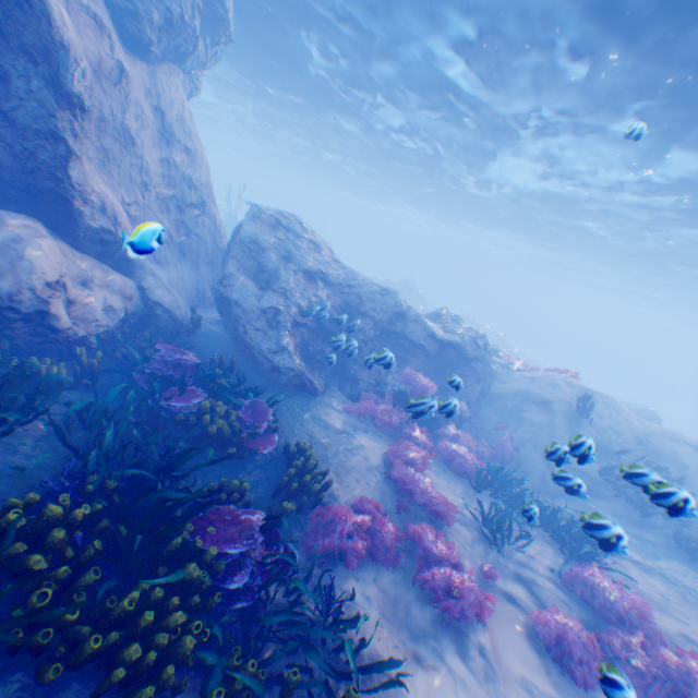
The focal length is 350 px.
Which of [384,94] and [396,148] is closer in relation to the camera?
[384,94]

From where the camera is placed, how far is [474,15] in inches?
412

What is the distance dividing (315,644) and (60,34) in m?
10.9

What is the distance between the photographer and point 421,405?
7.97m

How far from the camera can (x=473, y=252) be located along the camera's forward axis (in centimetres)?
6281

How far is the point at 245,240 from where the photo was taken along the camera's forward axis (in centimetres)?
1159

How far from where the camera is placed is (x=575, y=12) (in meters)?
9.12

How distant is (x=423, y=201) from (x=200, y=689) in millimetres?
40036

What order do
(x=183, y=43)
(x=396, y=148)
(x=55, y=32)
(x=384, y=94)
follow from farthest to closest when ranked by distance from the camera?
(x=396, y=148), (x=384, y=94), (x=183, y=43), (x=55, y=32)

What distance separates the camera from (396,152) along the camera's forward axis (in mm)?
25188

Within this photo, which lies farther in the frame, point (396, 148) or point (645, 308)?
point (645, 308)

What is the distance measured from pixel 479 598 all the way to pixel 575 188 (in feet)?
71.8

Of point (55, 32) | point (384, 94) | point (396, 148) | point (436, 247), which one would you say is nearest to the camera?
point (55, 32)

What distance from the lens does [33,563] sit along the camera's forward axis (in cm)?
337

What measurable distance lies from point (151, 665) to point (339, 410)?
6.87 m

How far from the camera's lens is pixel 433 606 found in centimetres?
604

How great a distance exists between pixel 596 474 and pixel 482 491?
5.24 meters

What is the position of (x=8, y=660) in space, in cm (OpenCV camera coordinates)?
(-302, 276, 310)

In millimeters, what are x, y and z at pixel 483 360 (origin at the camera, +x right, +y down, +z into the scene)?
(5846, 497, 15148)

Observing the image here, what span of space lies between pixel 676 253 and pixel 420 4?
968 inches

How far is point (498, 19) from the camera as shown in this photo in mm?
10242

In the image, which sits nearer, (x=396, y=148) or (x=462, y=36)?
(x=462, y=36)

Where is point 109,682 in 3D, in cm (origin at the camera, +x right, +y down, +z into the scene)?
(-224, 311, 326)
